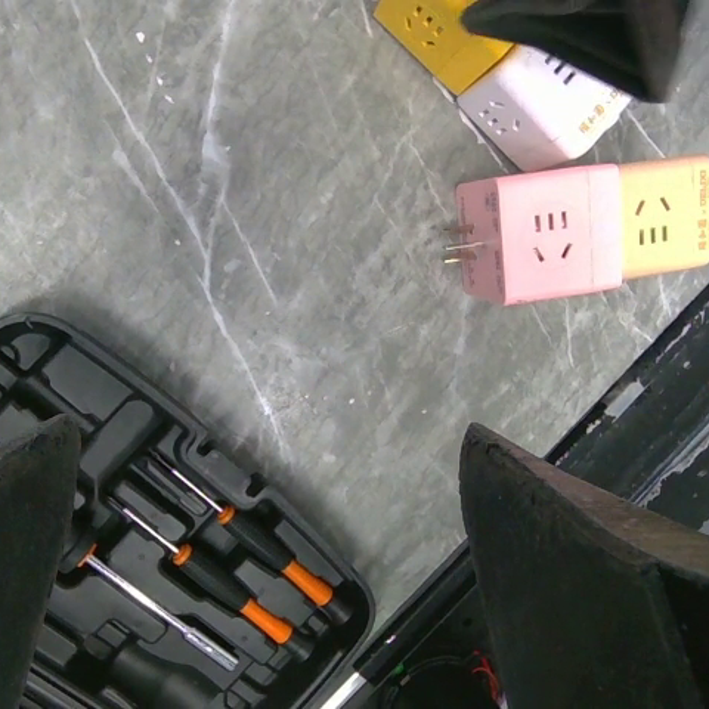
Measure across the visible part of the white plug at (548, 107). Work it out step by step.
Physical size ≈ 5.7 cm
Edge pixels: (503, 62), (589, 148)
Size in the image = √((589 - 503)² + (148 - 62)²) = 122 px
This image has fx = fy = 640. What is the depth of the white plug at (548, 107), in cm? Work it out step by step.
Depth = focal length · physical size / size in the image = 640 · 5.7 / 122 = 29.9 cm
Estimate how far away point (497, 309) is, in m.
0.365
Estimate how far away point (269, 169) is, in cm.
32.0
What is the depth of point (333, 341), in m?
0.345
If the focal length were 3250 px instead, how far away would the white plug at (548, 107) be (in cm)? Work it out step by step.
Depth = focal length · physical size / size in the image = 3250 · 5.7 / 122 = 151.8 cm
